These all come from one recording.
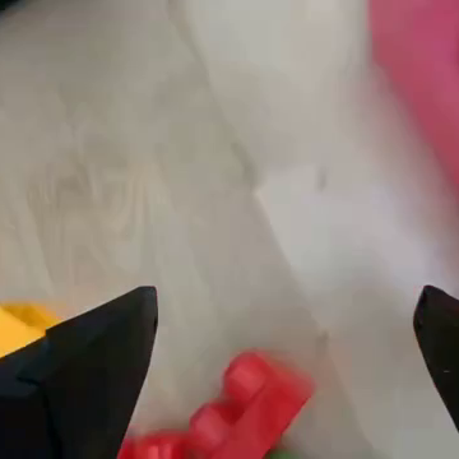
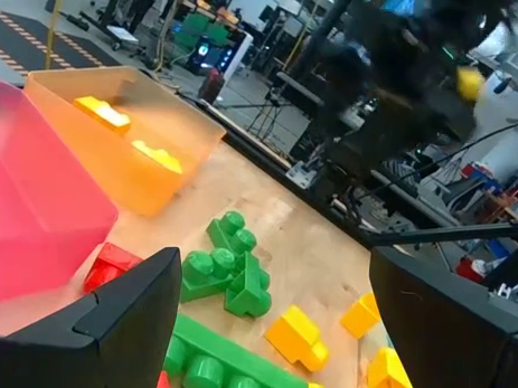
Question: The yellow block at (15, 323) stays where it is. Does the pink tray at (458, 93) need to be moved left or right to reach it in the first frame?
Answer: left

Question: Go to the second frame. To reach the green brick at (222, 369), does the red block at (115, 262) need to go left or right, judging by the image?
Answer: right

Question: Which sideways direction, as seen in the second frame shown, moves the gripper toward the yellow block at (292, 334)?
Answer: right

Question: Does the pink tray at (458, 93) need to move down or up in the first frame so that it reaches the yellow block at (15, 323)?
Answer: down

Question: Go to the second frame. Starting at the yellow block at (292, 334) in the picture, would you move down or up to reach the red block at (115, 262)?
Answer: up

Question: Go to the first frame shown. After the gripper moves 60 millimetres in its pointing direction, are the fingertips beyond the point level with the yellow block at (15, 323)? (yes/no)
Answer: no

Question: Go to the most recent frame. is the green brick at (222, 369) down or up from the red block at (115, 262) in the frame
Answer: down

